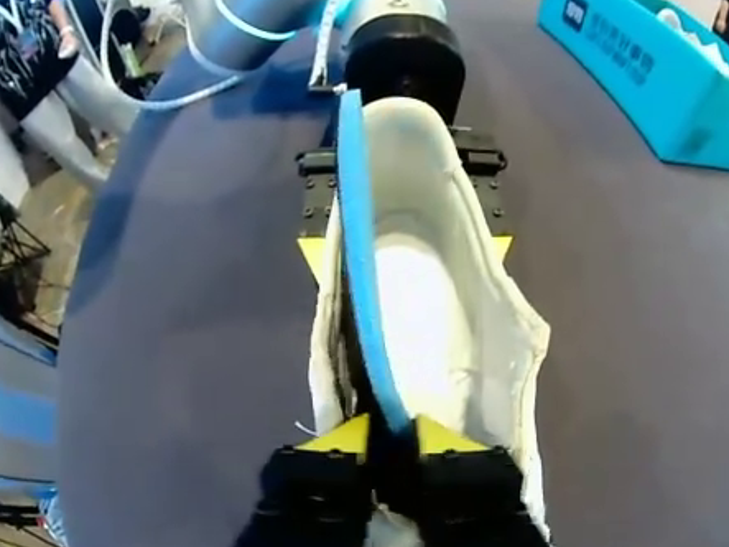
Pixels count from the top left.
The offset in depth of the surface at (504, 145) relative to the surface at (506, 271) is 2 in.
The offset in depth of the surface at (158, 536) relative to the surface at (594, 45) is -6 in.
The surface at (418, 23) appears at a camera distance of 6 in.
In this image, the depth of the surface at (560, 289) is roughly 8 in.
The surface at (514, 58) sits 14 in from the camera.
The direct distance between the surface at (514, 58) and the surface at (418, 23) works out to 12 in.
